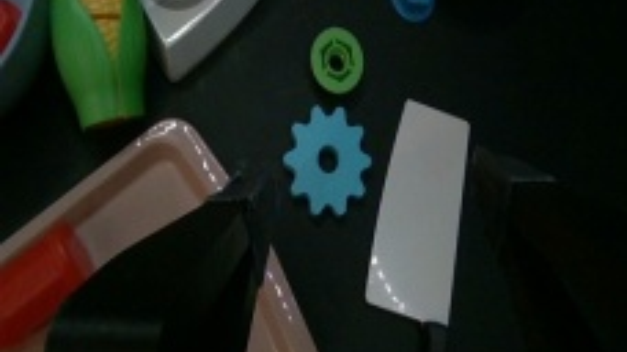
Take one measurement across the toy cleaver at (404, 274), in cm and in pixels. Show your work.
True size ≈ 5.1 cm
Edge pixels: (370, 271), (452, 280)
Apparent size = √((452 − 370)² + (280 − 271)²) = 82 px
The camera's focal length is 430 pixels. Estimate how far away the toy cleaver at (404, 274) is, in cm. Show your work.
Depth = focal length × true size ÷ apparent size = 430 × 5.1 ÷ 82 = 26.7 cm
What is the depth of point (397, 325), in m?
0.250
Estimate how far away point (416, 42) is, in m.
0.302
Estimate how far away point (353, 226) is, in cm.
26.1
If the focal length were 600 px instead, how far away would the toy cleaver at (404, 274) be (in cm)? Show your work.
Depth = focal length × true size ÷ apparent size = 600 × 5.1 ÷ 82 = 37.3 cm
